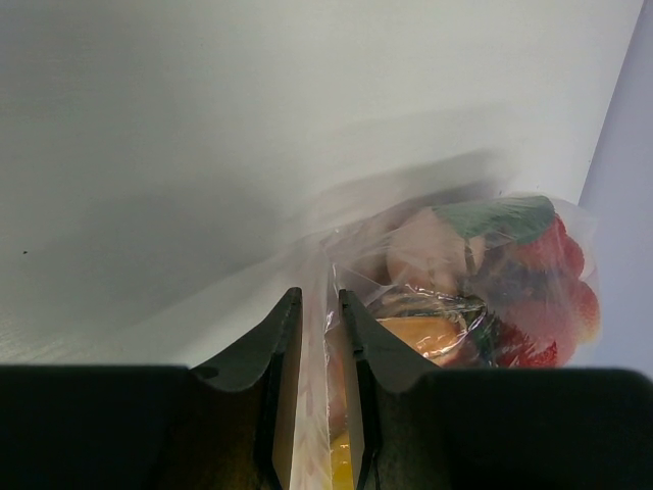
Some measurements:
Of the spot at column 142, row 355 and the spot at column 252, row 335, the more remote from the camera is the spot at column 142, row 355.
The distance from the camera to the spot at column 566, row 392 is 3 centimeters.
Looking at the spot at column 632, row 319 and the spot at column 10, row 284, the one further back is the spot at column 632, row 319.
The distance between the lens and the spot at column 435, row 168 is 23 centimeters.
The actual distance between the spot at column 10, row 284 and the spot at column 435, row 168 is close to 20 centimeters.
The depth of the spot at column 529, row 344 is 19 centimeters.
